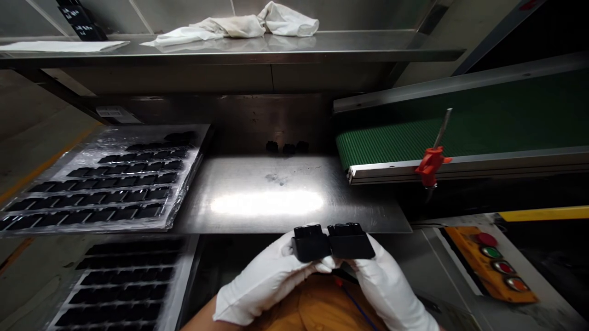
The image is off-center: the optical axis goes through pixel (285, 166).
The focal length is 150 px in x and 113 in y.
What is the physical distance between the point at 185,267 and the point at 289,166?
719 millimetres

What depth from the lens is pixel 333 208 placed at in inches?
18.63

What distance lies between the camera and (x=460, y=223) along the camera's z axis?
1.621 ft

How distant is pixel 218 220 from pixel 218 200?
0.289 ft

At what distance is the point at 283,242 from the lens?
0.687 feet

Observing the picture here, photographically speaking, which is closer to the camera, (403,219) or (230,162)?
(403,219)

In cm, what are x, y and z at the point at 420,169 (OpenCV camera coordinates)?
(24.2, 0.7, 26.2)

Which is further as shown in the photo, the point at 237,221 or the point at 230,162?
the point at 230,162

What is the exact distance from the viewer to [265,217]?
1.490 feet

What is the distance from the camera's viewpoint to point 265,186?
52.9 cm

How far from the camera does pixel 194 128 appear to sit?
2.022 ft

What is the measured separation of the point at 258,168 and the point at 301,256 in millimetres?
439

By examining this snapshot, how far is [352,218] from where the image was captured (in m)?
0.451

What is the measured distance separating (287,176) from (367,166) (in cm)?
27.8

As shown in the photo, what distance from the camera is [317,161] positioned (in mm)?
597

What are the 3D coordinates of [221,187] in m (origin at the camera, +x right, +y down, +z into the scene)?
(-0.238, 0.101, 0.539)

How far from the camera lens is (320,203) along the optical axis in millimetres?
483

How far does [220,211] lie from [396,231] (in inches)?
21.83

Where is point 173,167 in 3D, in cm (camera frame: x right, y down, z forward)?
(-37.5, 0.3, 49.1)

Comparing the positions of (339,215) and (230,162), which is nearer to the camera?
(339,215)

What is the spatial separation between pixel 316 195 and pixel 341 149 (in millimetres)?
217
